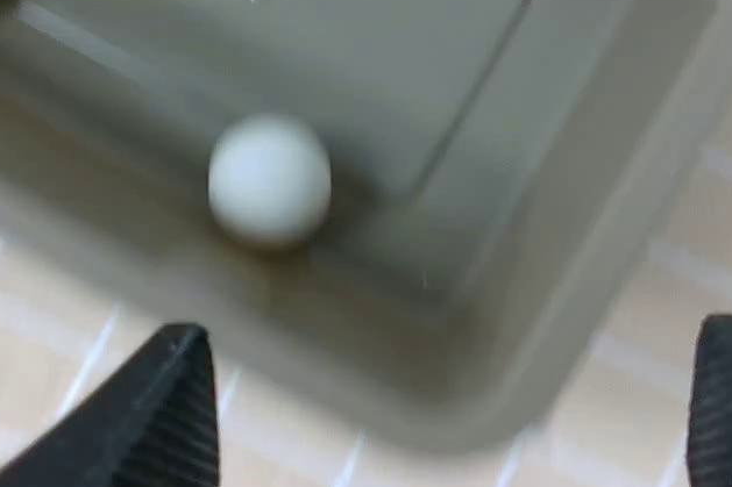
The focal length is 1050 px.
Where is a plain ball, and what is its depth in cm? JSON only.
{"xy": [269, 159], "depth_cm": 33.2}
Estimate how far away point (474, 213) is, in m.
0.361
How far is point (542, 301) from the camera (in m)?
0.276
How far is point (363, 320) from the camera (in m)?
0.326
